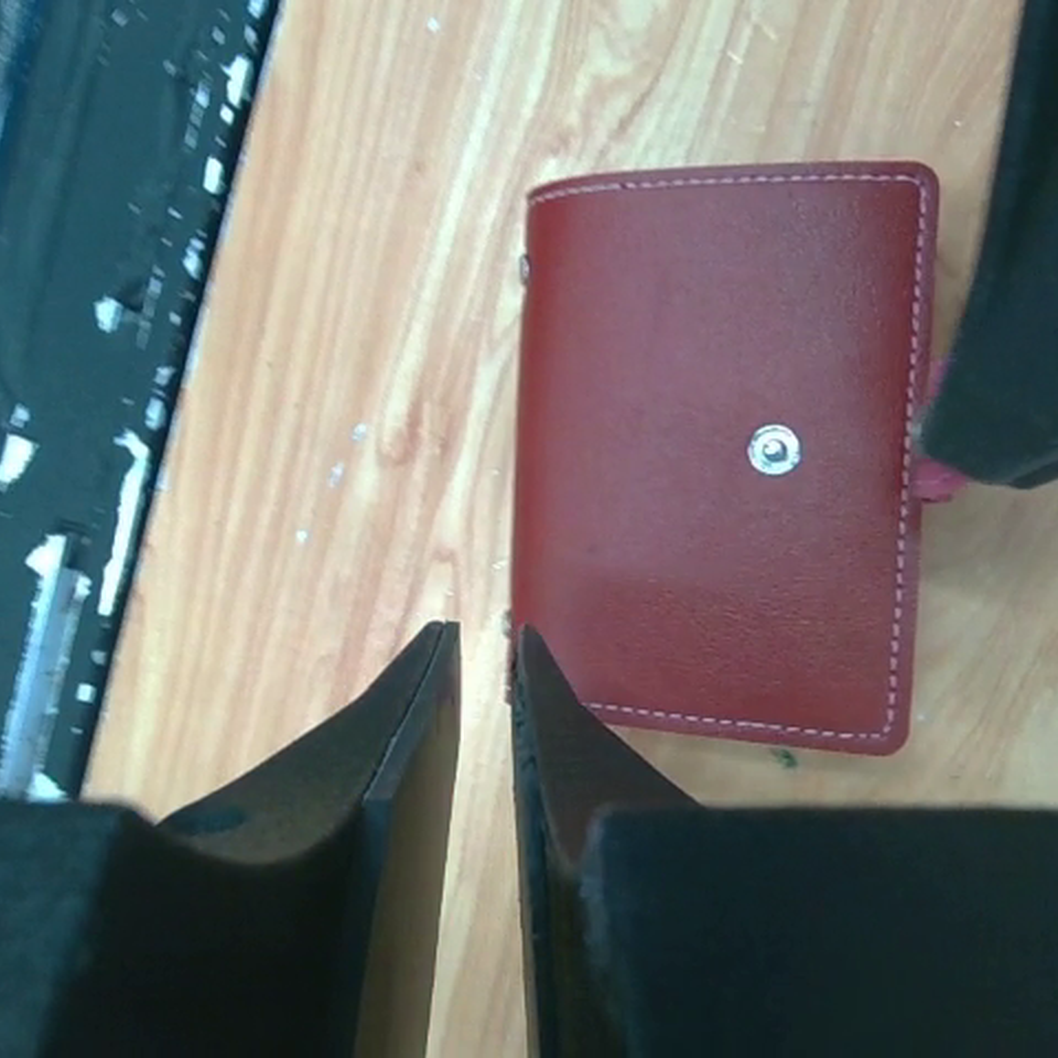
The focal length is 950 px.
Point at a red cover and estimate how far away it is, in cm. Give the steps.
Pixel: (728, 285)
Edges: (705, 733), (734, 168)
Size in the image = sqrt((734 - 705)**2 + (733 - 168)**2) = 566 px
Actual size ~ 10.3 cm
Distance from the camera = focal length * actual size / size in the image = 950 * 10.3 / 566 = 17.3 cm
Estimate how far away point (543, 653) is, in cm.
12.9
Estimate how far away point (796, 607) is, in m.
0.167
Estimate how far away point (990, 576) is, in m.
0.184
